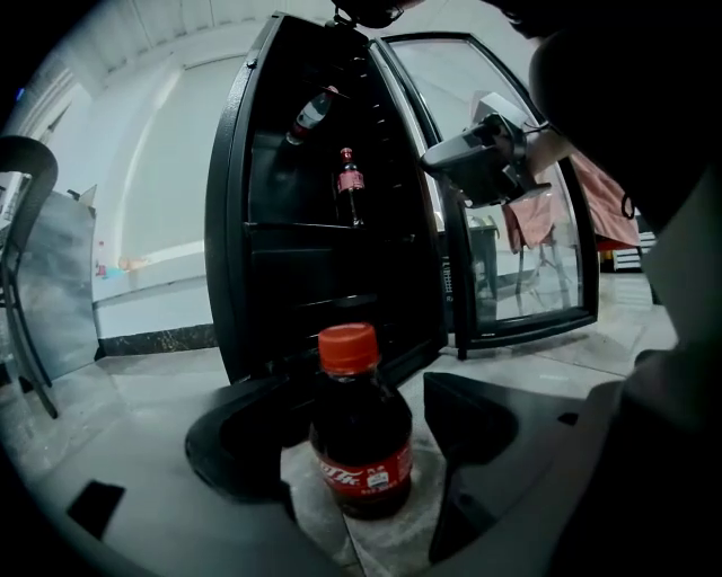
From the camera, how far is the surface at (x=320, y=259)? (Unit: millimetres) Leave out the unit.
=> 366
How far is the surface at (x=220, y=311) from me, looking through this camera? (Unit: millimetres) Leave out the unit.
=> 125
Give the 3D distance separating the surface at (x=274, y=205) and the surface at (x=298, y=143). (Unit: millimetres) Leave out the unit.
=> 266
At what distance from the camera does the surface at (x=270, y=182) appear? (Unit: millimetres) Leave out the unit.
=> 422
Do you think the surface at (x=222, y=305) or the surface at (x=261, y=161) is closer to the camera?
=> surface at (x=222, y=305)
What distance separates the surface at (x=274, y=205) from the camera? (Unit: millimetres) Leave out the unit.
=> 435
